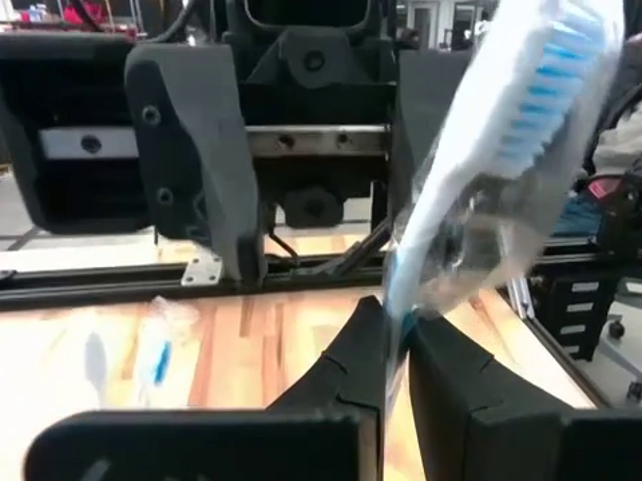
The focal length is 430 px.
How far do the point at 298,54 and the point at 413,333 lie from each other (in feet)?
0.319

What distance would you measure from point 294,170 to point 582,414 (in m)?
0.133

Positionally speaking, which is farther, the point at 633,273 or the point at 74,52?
the point at 633,273

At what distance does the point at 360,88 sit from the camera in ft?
0.474

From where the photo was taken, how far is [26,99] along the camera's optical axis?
13.2 centimetres

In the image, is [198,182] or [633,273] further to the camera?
[633,273]

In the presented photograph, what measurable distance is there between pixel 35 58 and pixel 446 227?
12.2 centimetres

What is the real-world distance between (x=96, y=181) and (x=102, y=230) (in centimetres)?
1.6

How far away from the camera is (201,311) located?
576 mm

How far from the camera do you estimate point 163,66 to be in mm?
116

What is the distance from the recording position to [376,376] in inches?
2.68

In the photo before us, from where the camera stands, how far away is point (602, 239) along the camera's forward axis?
2.214ft

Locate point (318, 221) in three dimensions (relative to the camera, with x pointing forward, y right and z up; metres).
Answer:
(0.161, 0.000, 0.007)

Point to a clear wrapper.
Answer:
(510,147)

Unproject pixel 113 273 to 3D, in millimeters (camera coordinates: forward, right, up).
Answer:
(632, -292, -46)

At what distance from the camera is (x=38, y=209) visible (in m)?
0.141

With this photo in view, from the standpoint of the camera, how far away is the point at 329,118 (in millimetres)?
146

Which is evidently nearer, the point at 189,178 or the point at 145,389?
the point at 189,178
